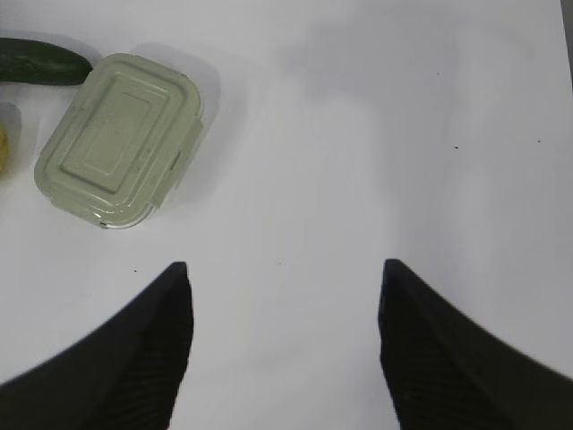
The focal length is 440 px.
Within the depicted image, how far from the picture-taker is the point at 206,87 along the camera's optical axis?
1.435 feet

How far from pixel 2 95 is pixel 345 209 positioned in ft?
1.167

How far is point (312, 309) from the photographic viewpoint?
0.386 metres

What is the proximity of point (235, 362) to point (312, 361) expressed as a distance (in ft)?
0.213

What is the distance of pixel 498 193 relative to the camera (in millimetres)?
408

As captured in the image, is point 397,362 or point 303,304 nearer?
point 397,362

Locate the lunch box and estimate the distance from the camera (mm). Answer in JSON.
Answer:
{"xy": [121, 138], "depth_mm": 364}

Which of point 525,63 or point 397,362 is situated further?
point 525,63

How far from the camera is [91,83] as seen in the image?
37.7 cm

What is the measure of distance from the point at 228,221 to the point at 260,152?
0.238 feet

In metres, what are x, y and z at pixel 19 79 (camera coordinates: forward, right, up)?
(0.422, -0.256, 0.114)

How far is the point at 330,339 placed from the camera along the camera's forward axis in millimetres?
380

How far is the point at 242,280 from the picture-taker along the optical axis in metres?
0.392

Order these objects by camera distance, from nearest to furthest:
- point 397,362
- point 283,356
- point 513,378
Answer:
point 513,378 → point 397,362 → point 283,356

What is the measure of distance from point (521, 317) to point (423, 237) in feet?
0.342

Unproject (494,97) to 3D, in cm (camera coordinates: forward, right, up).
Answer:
(43.0, 20.0, 9.8)

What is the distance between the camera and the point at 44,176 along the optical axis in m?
0.355

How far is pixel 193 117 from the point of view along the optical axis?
37.2cm
